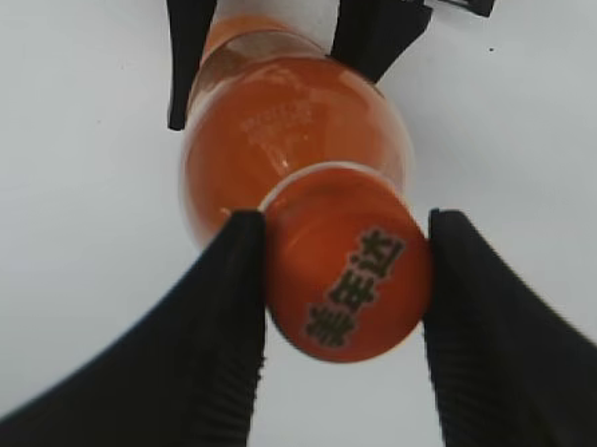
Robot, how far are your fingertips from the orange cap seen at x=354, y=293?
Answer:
Around 0.7 inches
